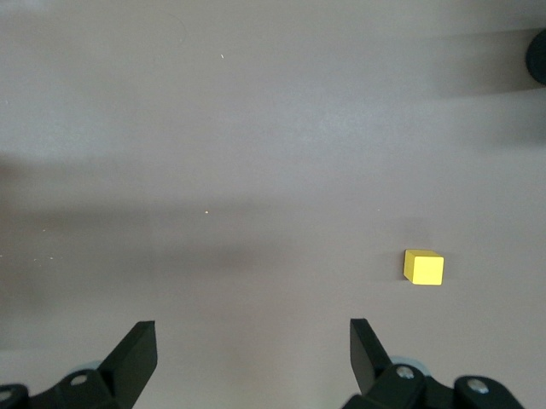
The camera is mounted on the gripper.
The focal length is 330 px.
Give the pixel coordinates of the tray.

I don't see any tray in this image.

What depth would a depth sensor at the camera report for the block?

About 55.9 cm

camera to pixel (280,66) distance pls

About 56.9 cm

